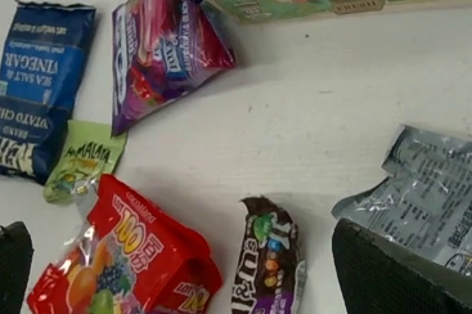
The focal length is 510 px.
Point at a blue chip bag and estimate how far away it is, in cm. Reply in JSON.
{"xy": [46, 46], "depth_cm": 55.1}
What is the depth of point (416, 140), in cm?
31.5
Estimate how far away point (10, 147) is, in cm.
55.8
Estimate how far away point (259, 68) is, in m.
0.401
